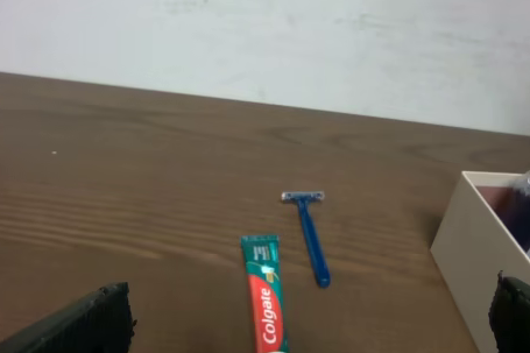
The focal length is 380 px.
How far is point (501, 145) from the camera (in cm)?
59.3
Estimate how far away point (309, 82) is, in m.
0.598
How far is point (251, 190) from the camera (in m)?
0.415
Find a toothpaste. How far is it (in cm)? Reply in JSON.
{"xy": [259, 245], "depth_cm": 33.2}
